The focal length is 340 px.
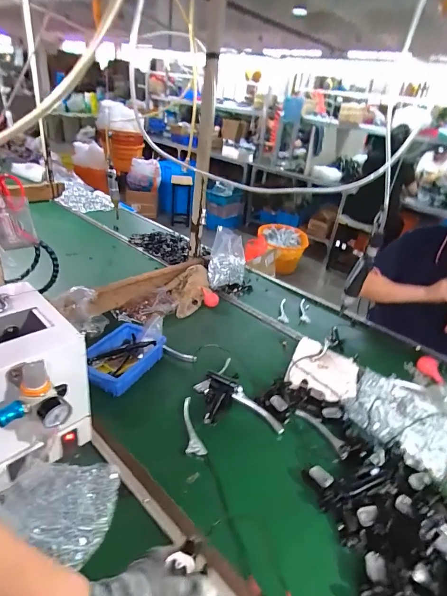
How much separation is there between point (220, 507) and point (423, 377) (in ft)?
2.308

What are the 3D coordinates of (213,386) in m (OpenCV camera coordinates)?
(-0.024, 0.204, 0.779)

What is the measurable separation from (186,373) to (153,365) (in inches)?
3.51

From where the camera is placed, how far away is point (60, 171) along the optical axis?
6.831ft

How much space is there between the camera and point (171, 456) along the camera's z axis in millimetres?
665

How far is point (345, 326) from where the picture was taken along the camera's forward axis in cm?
114.7

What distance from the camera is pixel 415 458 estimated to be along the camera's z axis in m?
0.703

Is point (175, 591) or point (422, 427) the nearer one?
point (175, 591)

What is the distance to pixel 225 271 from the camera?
3.990ft

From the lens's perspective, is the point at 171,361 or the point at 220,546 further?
the point at 171,361

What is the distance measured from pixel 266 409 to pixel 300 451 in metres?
0.115

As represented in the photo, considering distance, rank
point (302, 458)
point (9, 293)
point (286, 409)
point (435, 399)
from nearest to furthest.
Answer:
point (9, 293)
point (302, 458)
point (286, 409)
point (435, 399)

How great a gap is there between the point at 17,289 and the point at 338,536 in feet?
2.378

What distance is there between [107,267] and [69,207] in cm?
78.2

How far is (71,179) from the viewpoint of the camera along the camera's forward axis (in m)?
2.104

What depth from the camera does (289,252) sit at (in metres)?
2.872

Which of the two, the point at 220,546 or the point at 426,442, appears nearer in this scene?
the point at 220,546

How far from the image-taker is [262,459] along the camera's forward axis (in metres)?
0.679

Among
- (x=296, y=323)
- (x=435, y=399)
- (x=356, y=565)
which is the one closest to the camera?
(x=356, y=565)

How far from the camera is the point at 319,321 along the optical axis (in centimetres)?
114.8

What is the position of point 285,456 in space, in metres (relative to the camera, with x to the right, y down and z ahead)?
(0.126, 0.322, 0.687)

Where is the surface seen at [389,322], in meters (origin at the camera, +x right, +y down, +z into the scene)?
(0.651, 0.096, 1.323)

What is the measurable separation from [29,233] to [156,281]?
438 millimetres
